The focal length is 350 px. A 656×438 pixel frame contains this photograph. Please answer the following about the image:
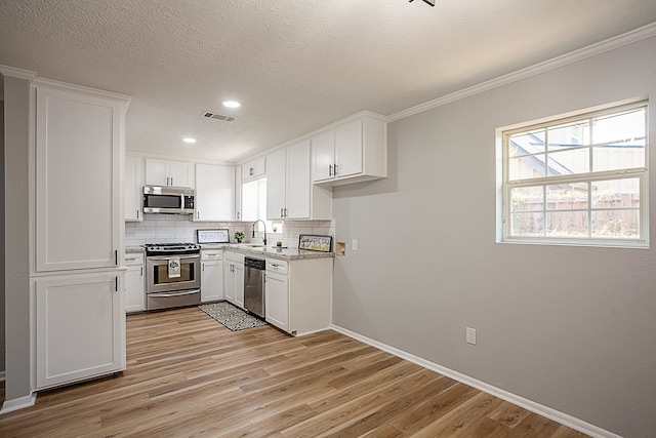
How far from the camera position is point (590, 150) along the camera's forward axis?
2328mm

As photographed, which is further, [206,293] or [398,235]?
[206,293]

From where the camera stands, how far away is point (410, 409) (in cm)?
246

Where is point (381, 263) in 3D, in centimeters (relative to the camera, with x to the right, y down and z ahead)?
(57, 47, 365)

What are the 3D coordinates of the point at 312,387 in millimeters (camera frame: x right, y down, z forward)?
(-128, 1354, 2779)

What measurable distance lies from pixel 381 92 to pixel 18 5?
93.1 inches

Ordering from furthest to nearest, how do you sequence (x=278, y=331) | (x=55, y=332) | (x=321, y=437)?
(x=278, y=331)
(x=55, y=332)
(x=321, y=437)

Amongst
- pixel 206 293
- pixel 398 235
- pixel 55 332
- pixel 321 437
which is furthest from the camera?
pixel 206 293

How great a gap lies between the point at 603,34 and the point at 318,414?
2.99m

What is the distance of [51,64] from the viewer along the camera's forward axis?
2.40 metres

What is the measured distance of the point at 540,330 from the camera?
2.42 meters

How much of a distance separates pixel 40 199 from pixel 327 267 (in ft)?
9.31

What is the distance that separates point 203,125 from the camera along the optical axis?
3.89 metres

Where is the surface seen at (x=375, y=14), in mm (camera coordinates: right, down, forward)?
(256, -1094, 1852)

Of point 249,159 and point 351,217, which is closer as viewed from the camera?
point 351,217

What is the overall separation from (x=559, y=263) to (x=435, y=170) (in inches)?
48.9

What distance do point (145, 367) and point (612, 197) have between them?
3905mm

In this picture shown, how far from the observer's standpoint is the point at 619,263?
209cm

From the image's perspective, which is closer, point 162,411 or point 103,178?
point 162,411

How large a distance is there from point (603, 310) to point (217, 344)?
3.41m

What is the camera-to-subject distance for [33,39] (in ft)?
6.83

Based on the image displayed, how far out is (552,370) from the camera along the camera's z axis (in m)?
2.35

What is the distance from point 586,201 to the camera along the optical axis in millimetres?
2340
